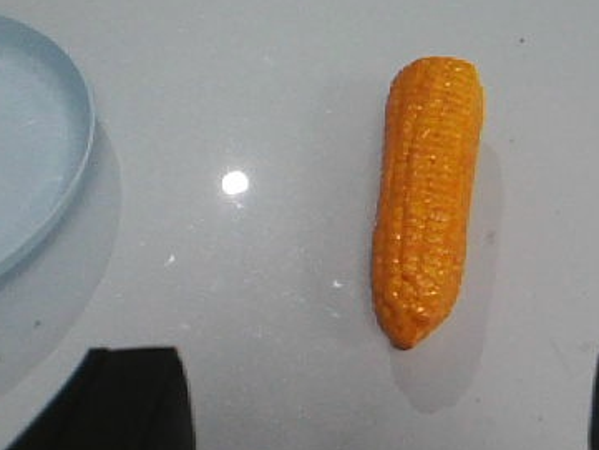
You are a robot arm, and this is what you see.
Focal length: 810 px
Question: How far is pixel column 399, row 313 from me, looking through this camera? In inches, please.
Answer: 12.5 inches

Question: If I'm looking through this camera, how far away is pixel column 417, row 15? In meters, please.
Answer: 0.430 meters

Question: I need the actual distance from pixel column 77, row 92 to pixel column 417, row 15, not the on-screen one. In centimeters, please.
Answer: 18.0 centimeters

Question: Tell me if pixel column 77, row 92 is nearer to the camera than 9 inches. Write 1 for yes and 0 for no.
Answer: 0

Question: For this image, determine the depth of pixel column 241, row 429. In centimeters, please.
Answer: 33.3 centimeters

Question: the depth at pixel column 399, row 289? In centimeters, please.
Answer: 31.7 centimeters

